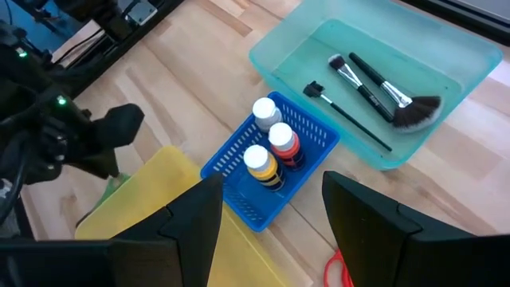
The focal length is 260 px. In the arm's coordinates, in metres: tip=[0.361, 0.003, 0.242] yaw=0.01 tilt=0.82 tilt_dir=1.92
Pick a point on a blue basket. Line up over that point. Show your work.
Blue basket: at (257, 204)
Going straight down, the gripper lands at: (327, 229)
Gap right in the picture ≈ -0.091 m
Gap up in the picture ≈ 0.035 m
Picture right, in the arm's axes = (cos(yaw), sin(yaw)) = (cos(0.01), sin(0.01)) = (1.000, 0.010)
Picture up, in the arm's axes = (-sin(yaw), cos(yaw)) = (-0.010, 1.000)
Move = gap right * picture right + gap up * picture up = -0.091 * (1.000, 0.010) + 0.035 * (-0.010, 1.000) = (-0.091, 0.034) m
New position = tip + move = (0.361, 0.003) + (-0.091, 0.034) = (0.270, 0.037) m
Distance to move = sqrt((-0.091)^2 + 0.034^2) = 0.097 m
Lined up before the move (within 0.02 m)? 0.097 >= 0.02, so no
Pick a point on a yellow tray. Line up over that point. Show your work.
Yellow tray: at (243, 268)
Going straight down, the gripper lands at: (327, 229)
Gap right in the picture ≈ -0.111 m
Gap up in the picture ≈ -0.046 m
Picture right, in the arm's axes = (cos(yaw), sin(yaw)) = (cos(0.01), sin(0.01)) = (1.000, 0.010)
Picture up, in the arm's axes = (-sin(yaw), cos(yaw)) = (-0.010, 1.000)
Move = gap right * picture right + gap up * picture up = -0.111 * (1.000, 0.010) + (-0.046) * (-0.010, 1.000) = (-0.111, -0.047) m
New position = tip + move = (0.361, 0.003) + (-0.111, -0.047) = (0.250, -0.044) m
Distance to move = sqrt((-0.111)^2 + (-0.047)^2) = 0.121 m
Lined up before the move (within 0.02 m)? 0.121 >= 0.02, so no
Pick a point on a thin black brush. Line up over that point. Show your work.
Thin black brush: at (337, 62)
Going straight down, the gripper lands at: (327, 229)
Gap right in the picture ≈ 0.041 m
Gap up in the picture ≈ 0.242 m
Picture right, in the arm's axes = (cos(yaw), sin(yaw)) = (cos(0.01), sin(0.01)) = (1.000, 0.010)
Picture up, in the arm's axes = (-sin(yaw), cos(yaw)) = (-0.010, 1.000)
Move = gap right * picture right + gap up * picture up = 0.041 * (1.000, 0.010) + 0.242 * (-0.010, 1.000) = (0.039, 0.242) m
New position = tip + move = (0.361, 0.003) + (0.039, 0.242) = (0.400, 0.245) m
Distance to move = sqrt(0.039^2 + 0.242^2) = 0.245 m
Lined up before the move (within 0.02 m)? 0.245 >= 0.02, so no
